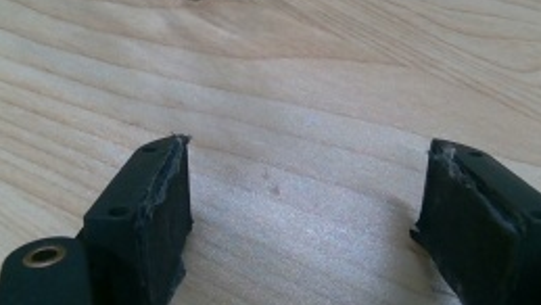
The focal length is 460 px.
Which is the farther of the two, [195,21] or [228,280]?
[195,21]

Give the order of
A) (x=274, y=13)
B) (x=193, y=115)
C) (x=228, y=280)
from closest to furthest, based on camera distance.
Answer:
(x=228, y=280) → (x=193, y=115) → (x=274, y=13)

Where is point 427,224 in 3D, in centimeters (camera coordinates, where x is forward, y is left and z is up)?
(10.5, -3.6, -1.7)

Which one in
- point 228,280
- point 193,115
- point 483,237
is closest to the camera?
point 483,237

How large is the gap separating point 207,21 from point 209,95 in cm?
2.8

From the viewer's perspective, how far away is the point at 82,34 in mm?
137

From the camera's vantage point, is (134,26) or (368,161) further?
(134,26)

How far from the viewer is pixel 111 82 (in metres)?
0.13

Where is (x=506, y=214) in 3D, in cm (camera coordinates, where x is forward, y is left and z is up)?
(6.9, -3.6, -0.9)

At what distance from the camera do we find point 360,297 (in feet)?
0.33

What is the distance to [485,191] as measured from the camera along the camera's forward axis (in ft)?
0.25

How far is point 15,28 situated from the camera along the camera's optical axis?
5.43 inches

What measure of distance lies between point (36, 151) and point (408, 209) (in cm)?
9.5

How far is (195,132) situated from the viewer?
121 mm

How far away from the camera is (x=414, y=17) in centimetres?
14.4

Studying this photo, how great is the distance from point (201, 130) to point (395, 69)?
2.34 inches

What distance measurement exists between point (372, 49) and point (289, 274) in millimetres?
73

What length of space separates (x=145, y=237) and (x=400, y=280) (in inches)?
2.45

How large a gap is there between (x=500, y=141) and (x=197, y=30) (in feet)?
0.30

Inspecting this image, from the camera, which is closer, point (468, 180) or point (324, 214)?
point (468, 180)

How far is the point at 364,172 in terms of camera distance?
11.6 cm

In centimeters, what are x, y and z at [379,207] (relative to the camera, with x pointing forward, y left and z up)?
(11.1, -2.7, -1.4)

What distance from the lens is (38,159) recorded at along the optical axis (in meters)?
0.12
